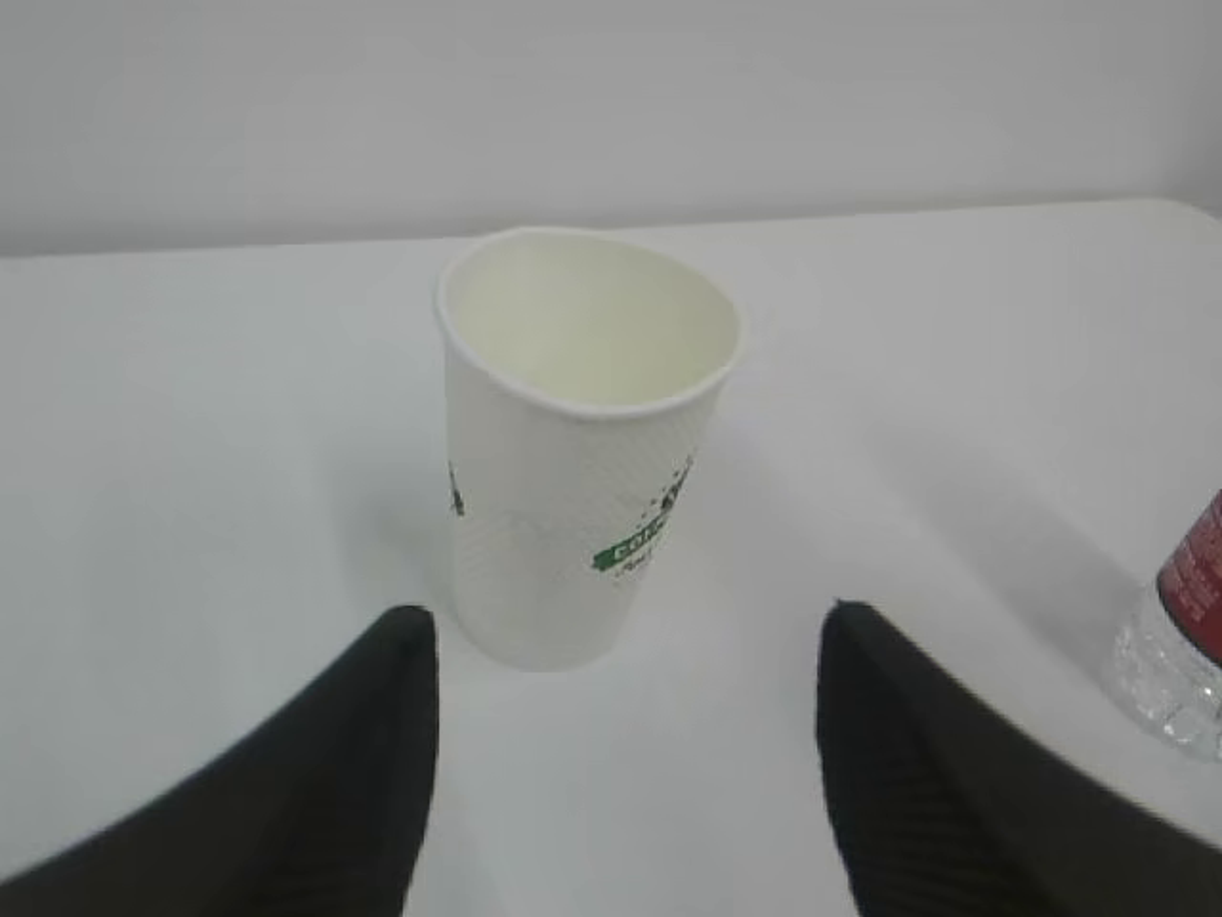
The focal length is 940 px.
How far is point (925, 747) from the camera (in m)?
0.084
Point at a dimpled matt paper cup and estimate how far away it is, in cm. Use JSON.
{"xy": [592, 348], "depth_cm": 29.4}
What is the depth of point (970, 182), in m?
0.673
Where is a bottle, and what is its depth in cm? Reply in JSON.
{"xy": [1169, 648], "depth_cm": 29.6}
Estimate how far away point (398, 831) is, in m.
0.102
